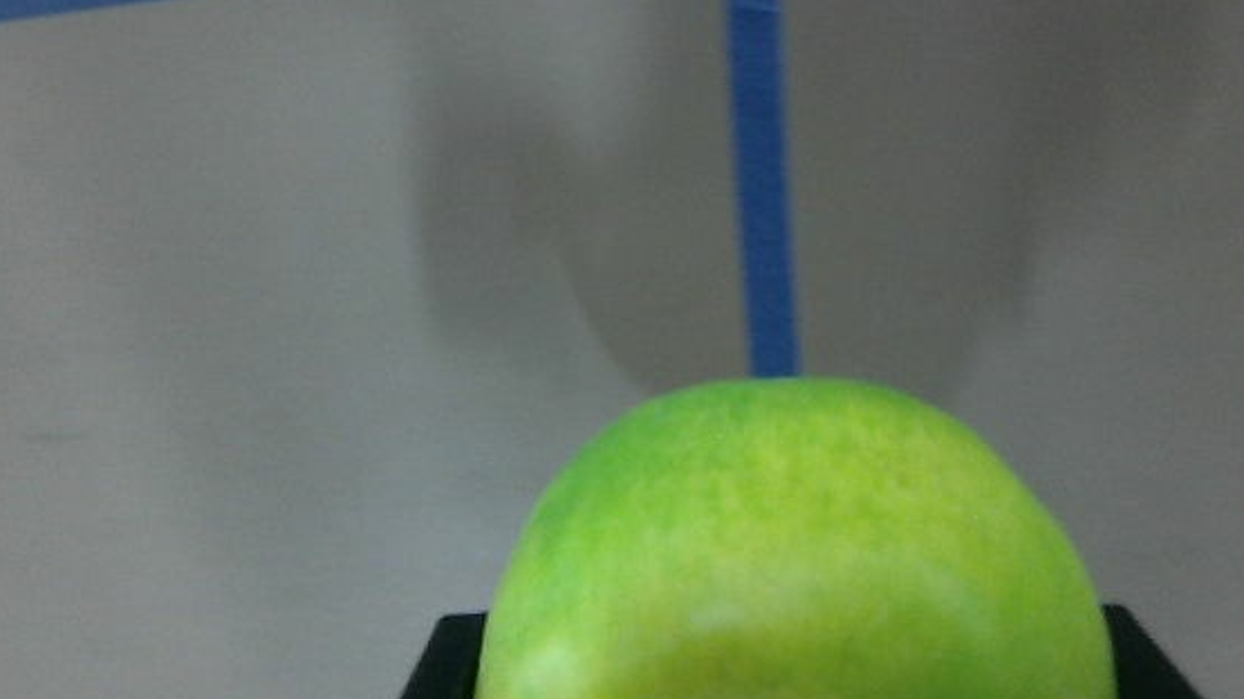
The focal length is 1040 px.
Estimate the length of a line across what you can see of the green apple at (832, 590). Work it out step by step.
Actual size: about 8.0 cm
Edge pixels: (498, 590), (1092, 590)
Size in pixels = 1092 - 498 = 594 px
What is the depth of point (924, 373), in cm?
22.3
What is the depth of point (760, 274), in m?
0.213
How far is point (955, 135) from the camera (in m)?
0.206
